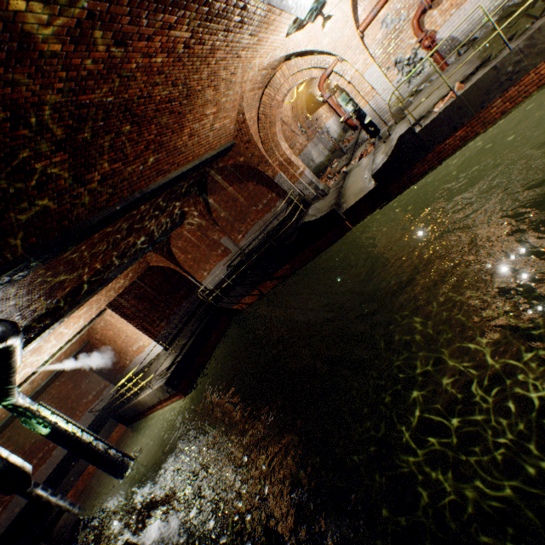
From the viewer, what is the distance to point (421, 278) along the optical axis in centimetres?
1055

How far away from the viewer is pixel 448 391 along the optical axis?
7770mm

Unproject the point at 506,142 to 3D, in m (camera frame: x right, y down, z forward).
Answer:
(6.46, -3.59, 7.53)

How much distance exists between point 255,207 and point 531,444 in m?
12.3

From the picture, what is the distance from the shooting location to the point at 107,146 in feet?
16.0

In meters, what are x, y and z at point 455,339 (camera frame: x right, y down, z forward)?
(5.71, 2.09, 8.52)

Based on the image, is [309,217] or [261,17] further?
[309,217]

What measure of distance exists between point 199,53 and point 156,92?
111 centimetres

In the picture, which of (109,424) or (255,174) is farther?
(109,424)

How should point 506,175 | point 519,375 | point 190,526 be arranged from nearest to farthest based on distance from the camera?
point 519,375, point 506,175, point 190,526

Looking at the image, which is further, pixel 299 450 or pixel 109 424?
pixel 109 424

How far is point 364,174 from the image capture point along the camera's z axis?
10.5 meters

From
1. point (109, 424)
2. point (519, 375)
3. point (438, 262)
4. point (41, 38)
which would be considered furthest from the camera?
point (109, 424)

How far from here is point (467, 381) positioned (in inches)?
298

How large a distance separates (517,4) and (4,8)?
11.2m

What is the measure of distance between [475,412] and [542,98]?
317 inches

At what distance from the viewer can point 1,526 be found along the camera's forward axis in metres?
14.9

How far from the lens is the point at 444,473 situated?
6.49 metres

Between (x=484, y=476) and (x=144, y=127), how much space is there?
403 inches

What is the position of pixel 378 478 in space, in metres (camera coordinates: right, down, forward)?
(2.90, 5.62, 7.45)

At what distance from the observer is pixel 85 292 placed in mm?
9375

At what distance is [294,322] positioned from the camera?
1461cm

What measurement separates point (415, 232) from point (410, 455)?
705 cm
